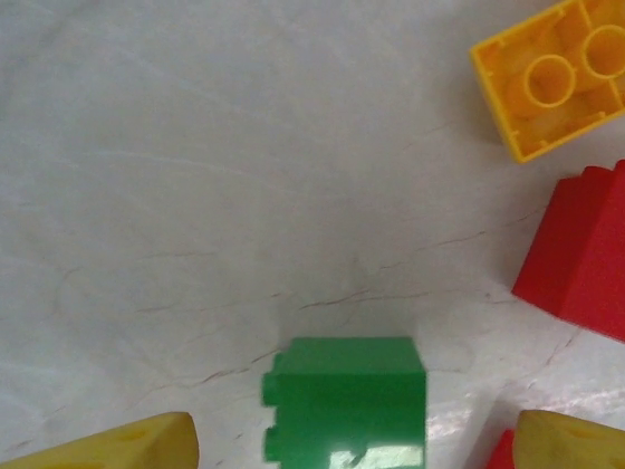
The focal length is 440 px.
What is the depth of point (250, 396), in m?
0.14
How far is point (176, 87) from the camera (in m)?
0.13
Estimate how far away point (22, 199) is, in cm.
13.6
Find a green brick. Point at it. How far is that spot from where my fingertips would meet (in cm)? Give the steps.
Where the fingertips would meet: at (354, 435), depth ≈ 9.3 cm
Green brick: at (348, 412), depth ≈ 11.0 cm
Ahead = object depth - fingertip depth = 11.0 - 9.3 = 1.7 cm
Right of the fingertips ≈ -0.1 cm
Down from the fingertips ≈ 0.1 cm
Straight-line distance = √(ahead² + right² + down²) = √(1.7² + (-0.1)² + 0.1²) = 1.7 cm
